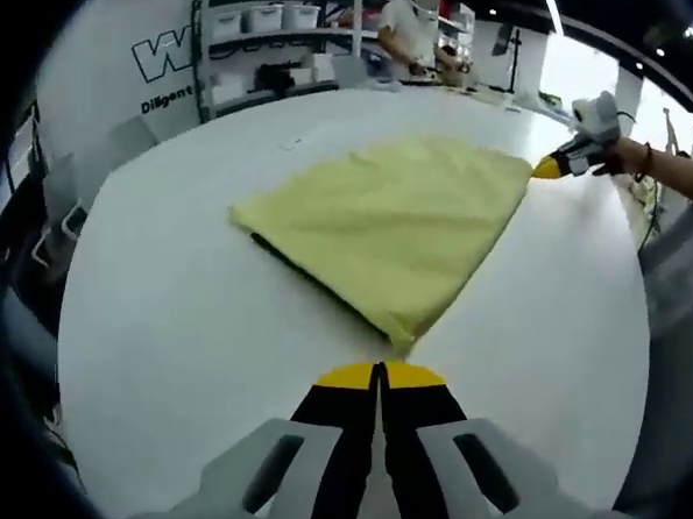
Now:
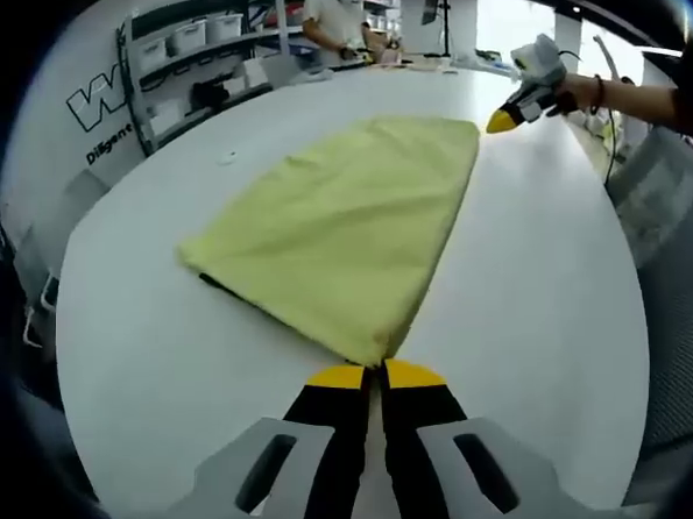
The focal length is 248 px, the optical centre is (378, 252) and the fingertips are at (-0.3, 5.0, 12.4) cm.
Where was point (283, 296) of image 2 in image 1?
[329, 270]
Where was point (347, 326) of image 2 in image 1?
[383, 309]
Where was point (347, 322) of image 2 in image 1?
[384, 306]
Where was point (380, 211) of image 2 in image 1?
[426, 220]
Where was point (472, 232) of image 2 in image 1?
[506, 260]
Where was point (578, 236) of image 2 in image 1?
[602, 292]
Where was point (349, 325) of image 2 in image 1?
[386, 308]
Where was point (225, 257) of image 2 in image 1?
[277, 225]
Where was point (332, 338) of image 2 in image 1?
[370, 315]
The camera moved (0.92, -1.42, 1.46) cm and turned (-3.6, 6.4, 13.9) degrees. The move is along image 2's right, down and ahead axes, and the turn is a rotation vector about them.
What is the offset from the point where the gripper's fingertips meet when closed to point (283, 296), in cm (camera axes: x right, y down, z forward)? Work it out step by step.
Same point in image 1: (329, 270)
Lens distortion: too large to triangulate
Depth by eye ≈ 14.9 cm
Right of the camera ≈ -6.1 cm
Down from the camera ≈ 2.8 cm
From the fingertips = (right, down, depth) − fingertips = (-6.1, 2.8, 14.9) − (-0.3, 5.0, 12.4) = (-5.8, -2.2, 2.5) cm
If I closed now, would that point be between the fingertips? no
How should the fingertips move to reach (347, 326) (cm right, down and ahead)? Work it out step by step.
Same point in image 1: (383, 309)
Lens distortion: small
Corrected for the turn = (383, 309) rotated by (3.6, -6.4, -13.9) degrees = (367, 293)
Shift in y = 293 − 326 = -33 px
Pixels from centre = 293 − 252 = 41 px
Depth = (focal length × move down − pixels from centre × move ahead) ÷ shift = (248 × (-1.42) − 41 × 1.46) ÷ (-33) = (-352.16 − 59.86) ÷ (-33) = -412.02 ÷ (-33) = 12.5 cm
Right of the camera ≈ -1.6 cm
Down from the camera ≈ 3.9 cm
From the fingertips = (right, down, depth) − fingertips = (-1.6, 3.9, 12.5) − (-0.3, 5.0, 12.4) = (-1.3, -1.1, 0.1) cm
If I closed now, would that point be between the fingertips? maybe
